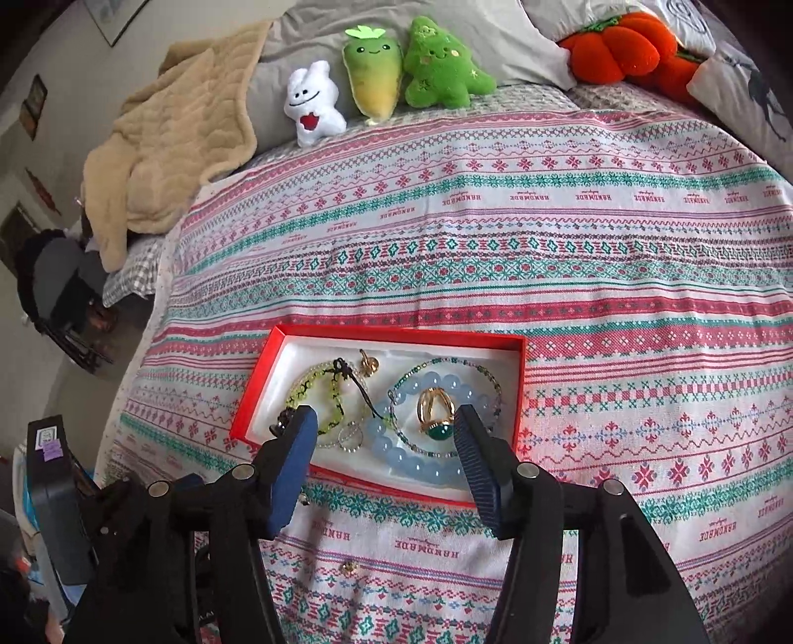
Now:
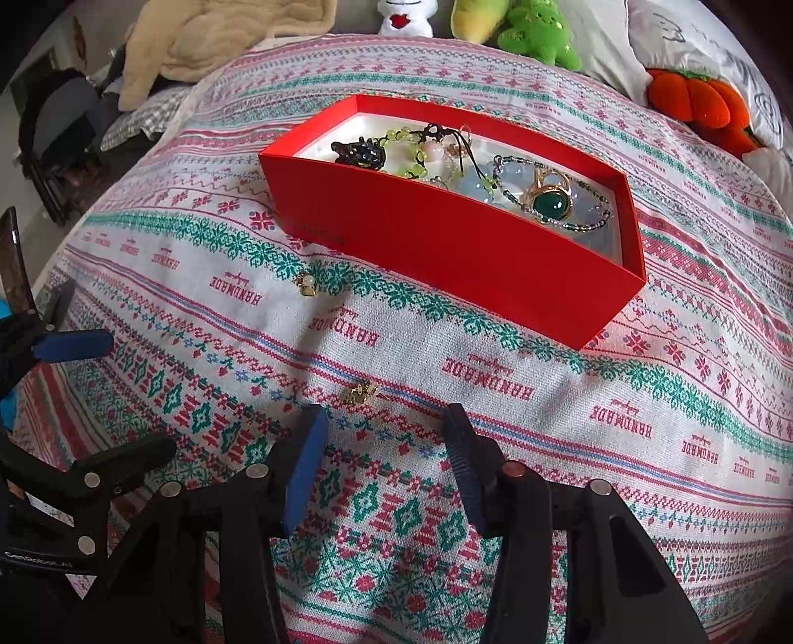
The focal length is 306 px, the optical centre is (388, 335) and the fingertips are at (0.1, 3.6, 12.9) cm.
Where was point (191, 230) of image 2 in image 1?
[213, 463]
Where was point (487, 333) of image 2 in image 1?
[417, 523]
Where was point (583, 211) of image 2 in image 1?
[479, 407]
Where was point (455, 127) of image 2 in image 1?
[362, 339]
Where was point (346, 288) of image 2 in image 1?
[324, 505]
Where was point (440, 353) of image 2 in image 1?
[390, 538]
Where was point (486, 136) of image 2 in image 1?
[389, 342]
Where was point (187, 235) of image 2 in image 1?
[212, 466]
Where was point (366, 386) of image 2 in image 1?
[351, 562]
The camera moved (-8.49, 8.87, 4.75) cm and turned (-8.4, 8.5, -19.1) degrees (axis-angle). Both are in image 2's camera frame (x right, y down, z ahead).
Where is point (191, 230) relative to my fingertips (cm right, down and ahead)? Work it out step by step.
Match in image 1: (213, 463)
Lens distortion: too large to triangulate
Estimated depth: about 16.2 cm
Right of the camera: about -13.0 cm
Down from the camera: about -6.9 cm
From the fingertips = (right, down, depth) - fingertips = (-13.0, -6.9, 16.2) - (0.1, 3.6, 12.9) = (-13.1, -10.5, 3.3) cm
Between the fingers? no
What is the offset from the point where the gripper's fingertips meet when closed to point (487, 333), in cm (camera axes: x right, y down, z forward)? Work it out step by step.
Match in image 1: (417, 523)
Lens distortion: large, but it mostly cancels out here
Corrected for the turn = (417, 523) rotated by (8.4, -8.5, 19.1) degrees = (320, 460)
Disparity in x = 320 - 487 = -167 px
Pixels from centre = 320 - 388 = -68 px
Depth = (focal length * move right - pixels from centre * move ahead) / disparity = (306 * (-8.49) - (-68) * 4.75) / (-167) = (-2597.94 - (-323)) / (-167) = -2274.94 / (-167) = 13.6 cm
Right of the camera: about 4.6 cm
Down from the camera: about -0.1 cm
From the fingertips = (right, down, depth) - fingertips = (4.6, -0.1, 13.6) - (0.1, 3.6, 12.9) = (4.5, -3.7, 0.7) cm
Between the fingers? no
